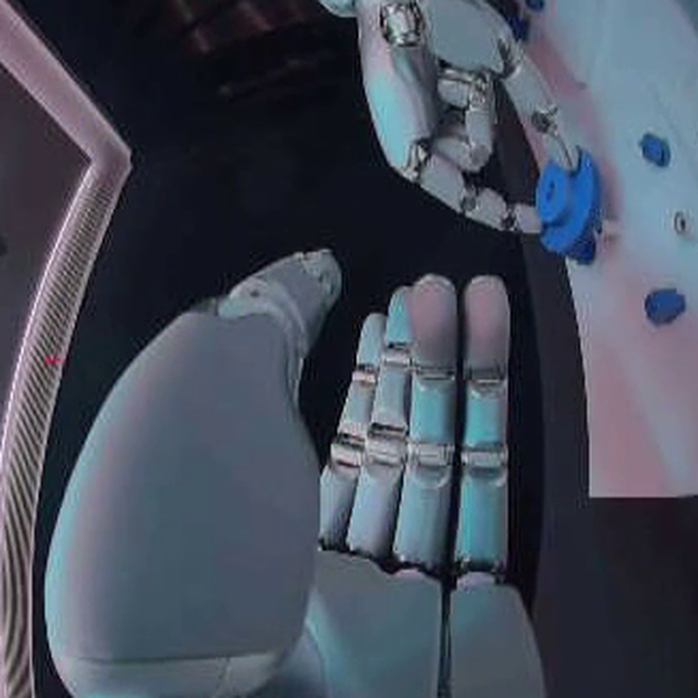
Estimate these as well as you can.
- more distant: pixel (50, 368) or pixel (178, 101): pixel (178, 101)
- dist pixel (50, 368) to pixel (214, 137): 119 cm
- sensor-to-pixel (35, 481) distance: 74 cm
- 3D dist pixel (45, 419) to pixel (178, 101): 151 cm
- viewer distance to pixel (105, 310): 95 cm
